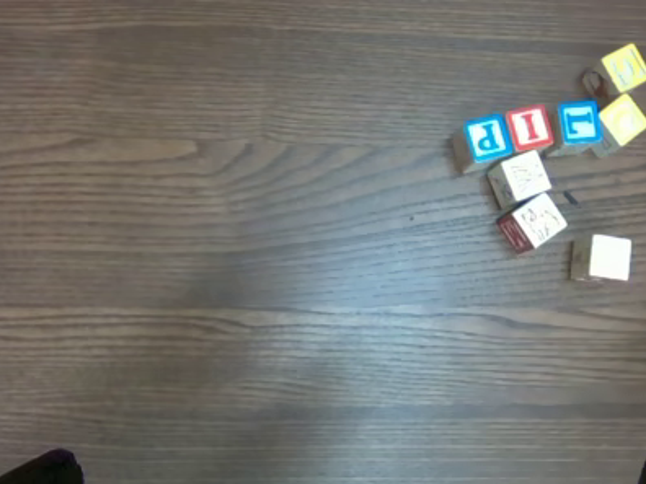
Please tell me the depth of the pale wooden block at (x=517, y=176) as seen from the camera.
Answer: 37.7 cm.
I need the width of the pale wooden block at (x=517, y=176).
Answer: 3.9 cm.
